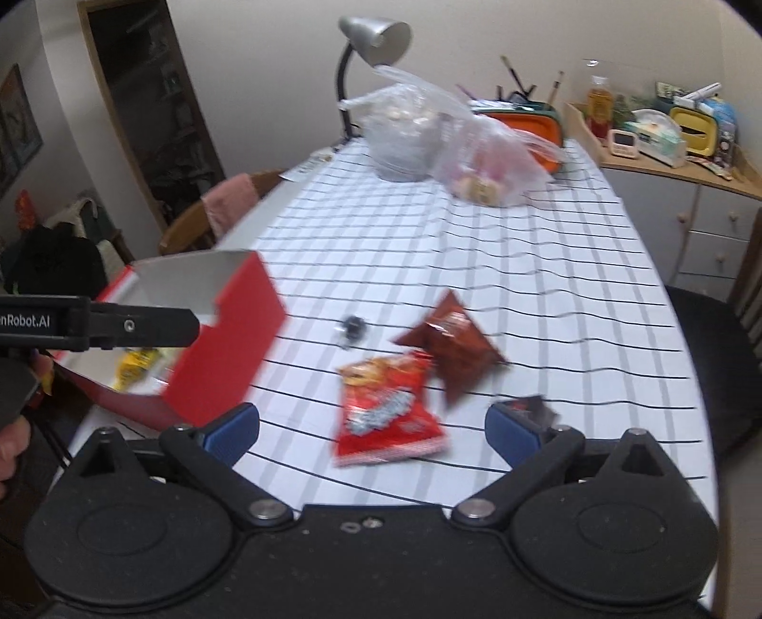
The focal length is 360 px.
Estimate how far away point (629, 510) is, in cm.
4.7
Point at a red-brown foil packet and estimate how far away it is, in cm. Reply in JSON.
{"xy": [461, 351], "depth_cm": 30.6}
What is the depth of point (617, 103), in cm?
63.1
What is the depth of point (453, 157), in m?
0.58
